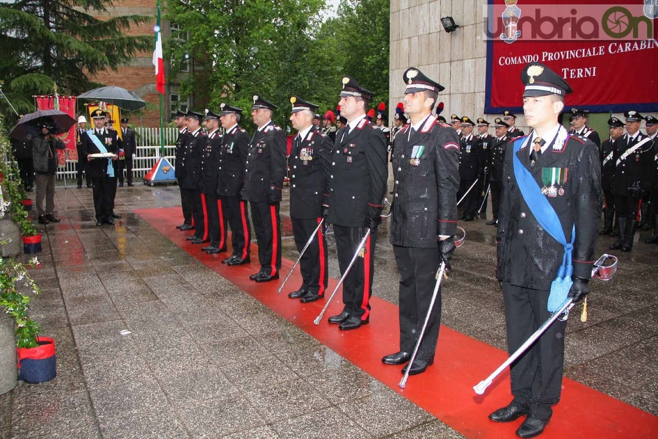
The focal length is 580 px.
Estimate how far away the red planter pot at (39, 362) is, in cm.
410.2
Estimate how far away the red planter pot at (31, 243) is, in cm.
832.0
